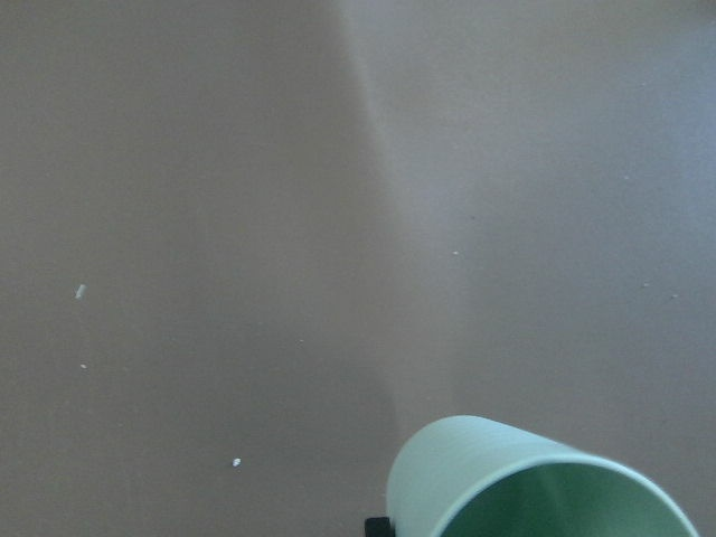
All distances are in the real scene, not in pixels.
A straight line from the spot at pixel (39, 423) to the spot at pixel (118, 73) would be 18.5cm long.
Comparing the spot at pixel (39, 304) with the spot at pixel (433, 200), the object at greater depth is the spot at pixel (433, 200).
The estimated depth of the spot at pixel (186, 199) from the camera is 27.0cm.
